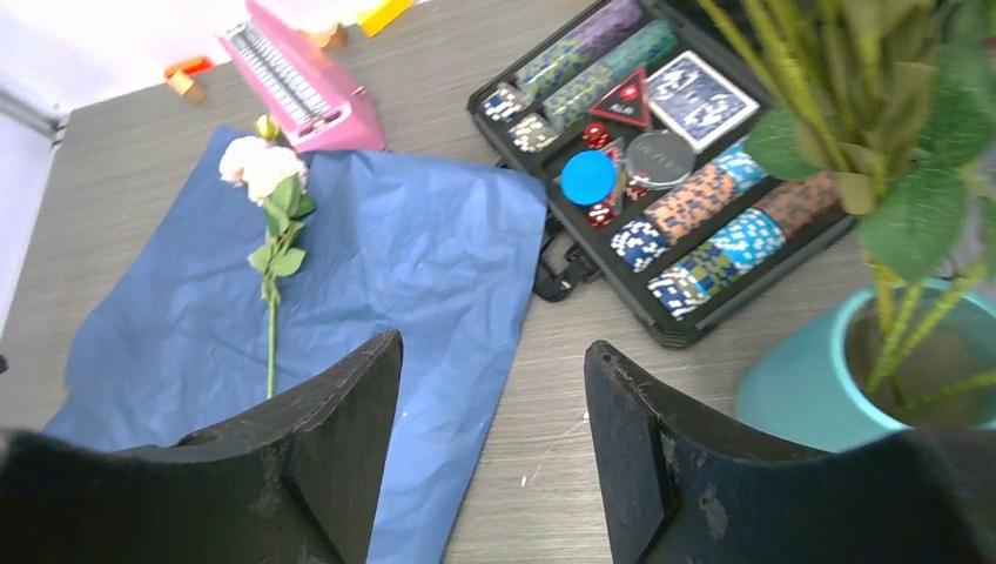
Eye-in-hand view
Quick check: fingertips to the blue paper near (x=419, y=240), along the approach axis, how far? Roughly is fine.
27 cm
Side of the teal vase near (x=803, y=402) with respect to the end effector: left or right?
Right
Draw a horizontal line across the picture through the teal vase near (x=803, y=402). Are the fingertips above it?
Yes
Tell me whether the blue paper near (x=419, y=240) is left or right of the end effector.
Left
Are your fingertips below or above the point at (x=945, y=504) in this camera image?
Above
